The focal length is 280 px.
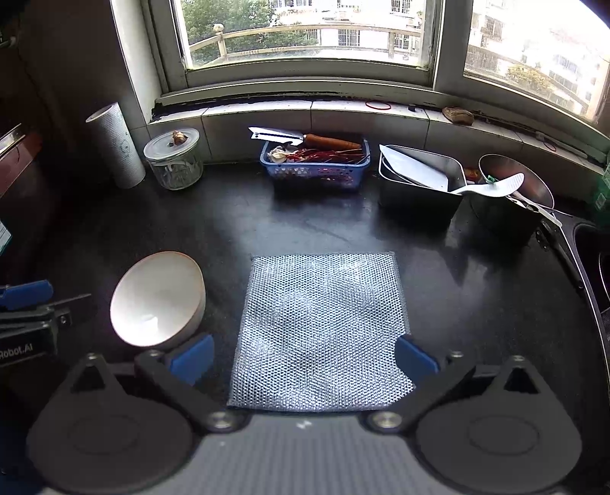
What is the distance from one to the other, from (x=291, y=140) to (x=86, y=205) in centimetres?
45.7

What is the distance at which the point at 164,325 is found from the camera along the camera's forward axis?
0.29m

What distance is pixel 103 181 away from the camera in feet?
1.66

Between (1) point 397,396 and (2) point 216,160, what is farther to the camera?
(2) point 216,160

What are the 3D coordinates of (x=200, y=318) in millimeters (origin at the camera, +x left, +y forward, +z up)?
(99, 269, -49)

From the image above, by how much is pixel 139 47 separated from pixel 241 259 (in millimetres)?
476

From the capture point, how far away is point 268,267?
13.95 inches

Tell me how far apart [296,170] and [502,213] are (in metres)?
0.32

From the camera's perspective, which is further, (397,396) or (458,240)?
(458,240)

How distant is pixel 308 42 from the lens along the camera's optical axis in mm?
409

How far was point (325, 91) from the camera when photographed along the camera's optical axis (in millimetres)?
430

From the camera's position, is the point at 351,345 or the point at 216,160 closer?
the point at 351,345

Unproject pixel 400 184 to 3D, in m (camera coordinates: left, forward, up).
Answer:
(-0.134, 0.355, 0.112)

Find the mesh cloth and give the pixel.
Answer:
(322, 331)

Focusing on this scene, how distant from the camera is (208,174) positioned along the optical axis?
1.608ft

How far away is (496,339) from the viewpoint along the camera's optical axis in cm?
27.3

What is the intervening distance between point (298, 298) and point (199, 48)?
52.8 centimetres

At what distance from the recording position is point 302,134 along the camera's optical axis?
1.463ft
